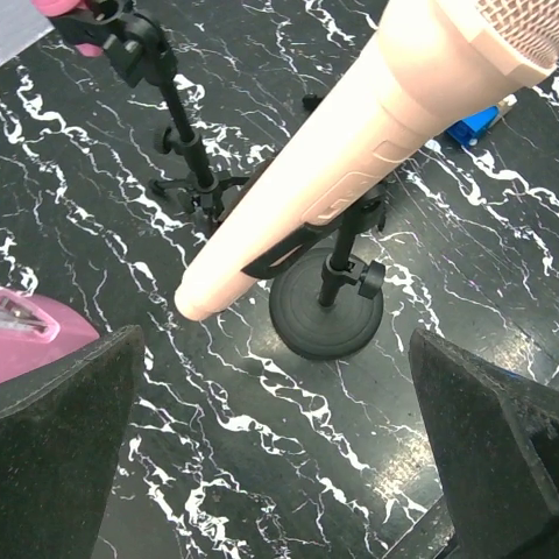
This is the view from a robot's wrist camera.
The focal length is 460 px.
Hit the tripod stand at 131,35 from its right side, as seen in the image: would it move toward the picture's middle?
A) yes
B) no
B
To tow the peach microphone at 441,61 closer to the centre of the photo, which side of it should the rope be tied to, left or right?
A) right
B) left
B
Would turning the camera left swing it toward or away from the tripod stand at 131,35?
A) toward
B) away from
A
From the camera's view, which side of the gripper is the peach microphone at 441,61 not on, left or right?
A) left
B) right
A
